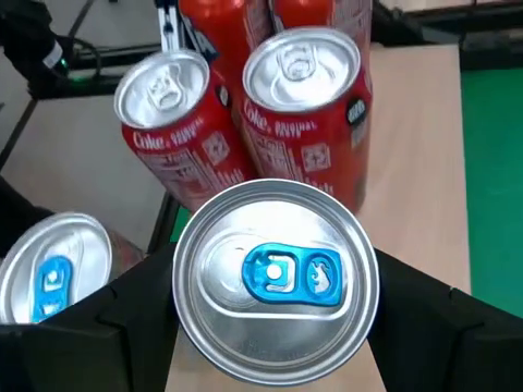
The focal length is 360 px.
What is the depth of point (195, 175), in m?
0.197
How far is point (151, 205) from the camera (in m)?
1.193
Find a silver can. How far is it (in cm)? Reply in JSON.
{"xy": [55, 268], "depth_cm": 13.6}
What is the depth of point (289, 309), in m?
0.090
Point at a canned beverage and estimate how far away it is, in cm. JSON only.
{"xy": [276, 267], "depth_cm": 9.2}
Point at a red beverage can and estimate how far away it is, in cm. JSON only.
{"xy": [307, 99], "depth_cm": 15.1}
